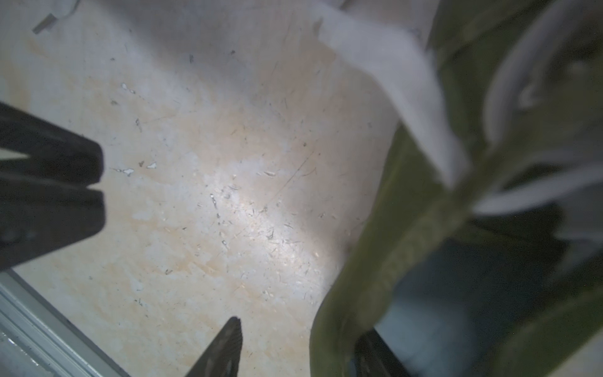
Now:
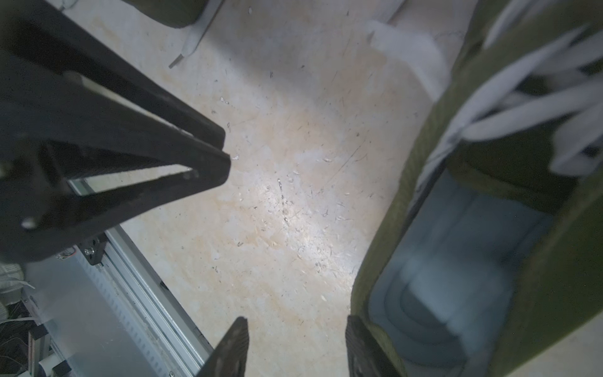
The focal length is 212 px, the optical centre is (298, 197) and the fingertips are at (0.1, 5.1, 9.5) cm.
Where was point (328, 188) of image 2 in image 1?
[272, 206]
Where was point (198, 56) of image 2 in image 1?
[82, 21]
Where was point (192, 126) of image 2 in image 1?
[25, 142]
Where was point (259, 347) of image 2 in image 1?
out of view
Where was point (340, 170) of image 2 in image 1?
[286, 186]
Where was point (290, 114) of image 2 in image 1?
[220, 113]
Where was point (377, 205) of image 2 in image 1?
[328, 226]
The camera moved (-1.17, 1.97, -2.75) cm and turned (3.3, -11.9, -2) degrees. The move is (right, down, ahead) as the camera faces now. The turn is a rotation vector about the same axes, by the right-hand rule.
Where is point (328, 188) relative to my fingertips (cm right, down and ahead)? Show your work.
Match in image 1: (272, 206)
Lens distortion: small
With the camera's turn undone = (272, 206) rotated by (-3.3, 11.9, 2) degrees = (316, 218)
Disparity in y = 218 - 188 = 30 px
Pixels from centre = 218 - 197 = 21 px
Depth = (focal length * move down - pixels from centre * move ahead) / disparity = (212 * 1.97 - 21 * (-2.75)) / 30 = (417.64 - (-57.75)) / 30 = 475.39 / 30 = 15.8 cm
Right of the camera = (x - centre x) * depth / focal length = (328 - 298) * 15.8 / 212 = 2.2 cm
Down from the camera = (y - centre y) * depth / focal length = (188 - 197) * 15.8 / 212 = -0.7 cm
From the fingertips = (right, down, depth) - fingertips = (2.2, -0.7, 15.8) - (0.1, 5.1, 9.5) = (2.1, -5.8, 6.3) cm
Would closing now pinch that exact spot? no
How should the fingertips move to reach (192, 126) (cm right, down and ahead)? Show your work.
Match in image 1: (25, 142)
Lens distortion: small
With the camera's turn undone = (25, 142) rotated by (-3.3, 11.9, 2) degrees = (122, 157)
Disparity in x = 122 - 192 = -70 px
Pixels from centre = 122 - 298 = -176 px
Depth = (focal length * move right - pixels from centre * move ahead) / disparity = (212 * (-1.17) - (-176) * (-2.75)) / (-70) = (-248.04 - 484) / (-70) = -732.04 / (-70) = 10.5 cm
Right of the camera ≈ -5.3 cm
Down from the camera ≈ -3.3 cm
From the fingertips = (right, down, depth) - fingertips = (-5.3, -3.3, 10.5) - (0.1, 5.1, 9.5) = (-5.4, -8.4, 1.0) cm
Would closing now pinch that exact spot? no
